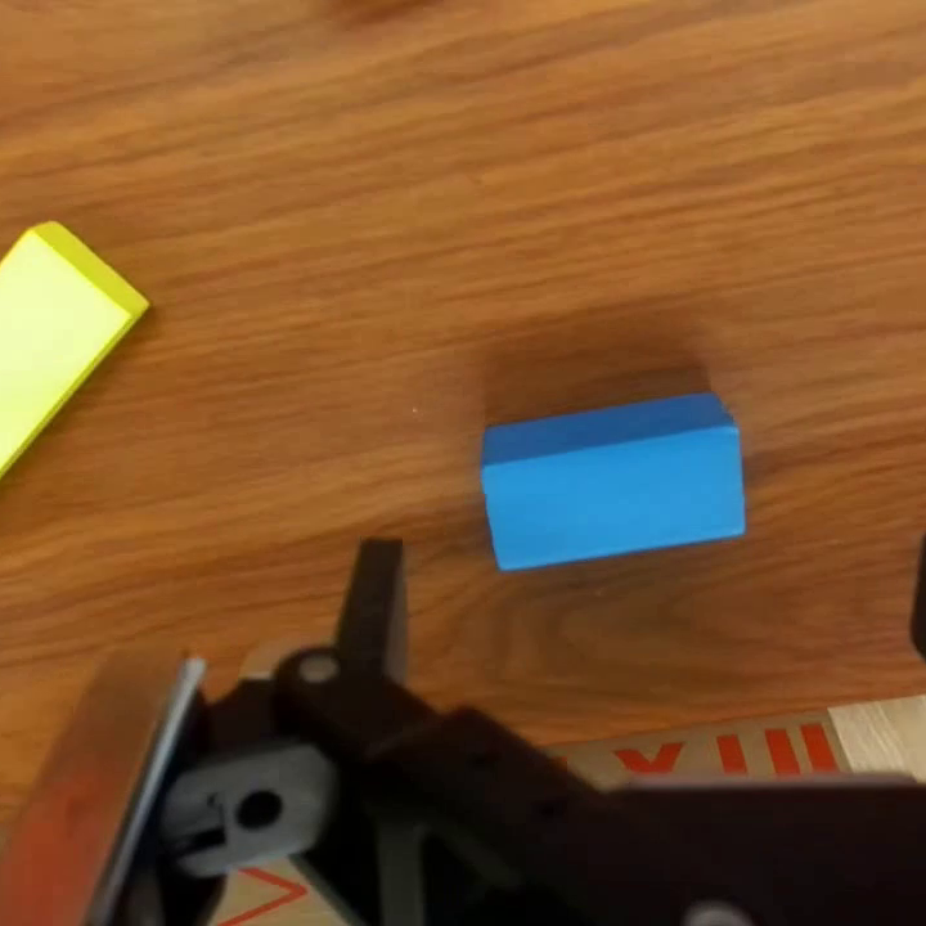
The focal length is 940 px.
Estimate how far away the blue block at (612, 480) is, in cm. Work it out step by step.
Real span ~ 5.9 cm
Edge pixels: (486, 500), (740, 461)
Apparent span = sqrt((740 - 486)**2 + (500 - 461)**2) = 257 px
Depth = focal length * real span / apparent span = 940 * 5.9 / 257 = 21.6 cm
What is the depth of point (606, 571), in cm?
26.2
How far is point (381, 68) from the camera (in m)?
0.214
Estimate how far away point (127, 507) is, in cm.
25.8
